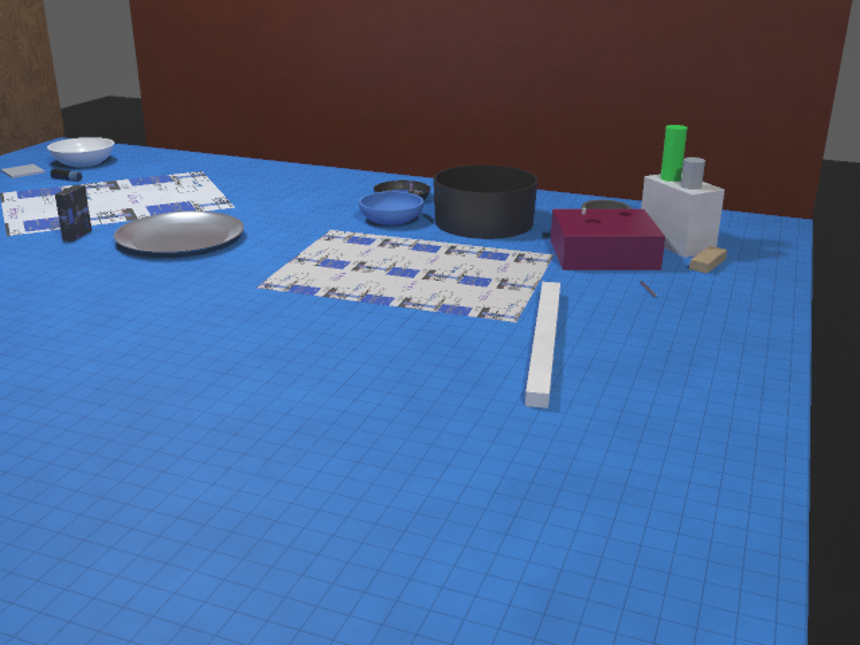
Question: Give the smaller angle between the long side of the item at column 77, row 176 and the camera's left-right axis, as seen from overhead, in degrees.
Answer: around 21 degrees

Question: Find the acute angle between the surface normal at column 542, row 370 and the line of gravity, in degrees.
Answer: around 0 degrees

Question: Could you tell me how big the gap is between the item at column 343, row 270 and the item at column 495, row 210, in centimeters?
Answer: around 3 cm

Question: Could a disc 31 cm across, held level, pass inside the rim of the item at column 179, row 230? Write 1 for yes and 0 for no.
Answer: 0

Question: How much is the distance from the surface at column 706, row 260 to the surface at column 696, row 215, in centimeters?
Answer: around 6 cm

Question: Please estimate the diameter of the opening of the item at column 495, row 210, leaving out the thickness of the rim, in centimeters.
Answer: around 13 cm

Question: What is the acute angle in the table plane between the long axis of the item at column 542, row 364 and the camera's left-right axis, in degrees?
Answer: around 80 degrees

